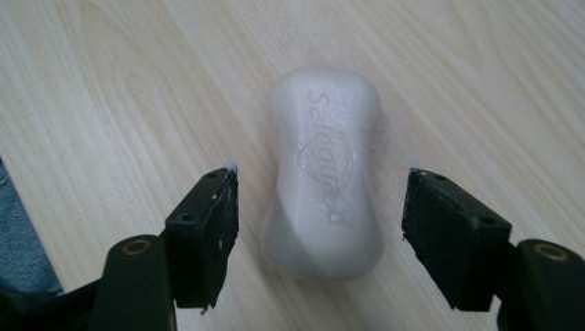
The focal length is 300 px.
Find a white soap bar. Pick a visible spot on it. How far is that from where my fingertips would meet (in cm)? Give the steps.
Where the fingertips would meet: at (315, 182), depth ~ 11.2 cm
White soap bar: at (322, 236), depth ~ 11.4 cm
Forward = object depth - fingertip depth = 11.4 - 11.2 = 0.2 cm
Right of the fingertips ~ 0.3 cm
Down from the fingertips ~ 2.0 cm
Distance = sqrt(forward**2 + right**2 + down**2) = sqrt(0.2**2 + 0.3**2 + 2.0**2) = 2.0 cm
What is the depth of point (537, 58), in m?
0.171
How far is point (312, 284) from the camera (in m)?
0.139
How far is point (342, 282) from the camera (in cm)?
14.0
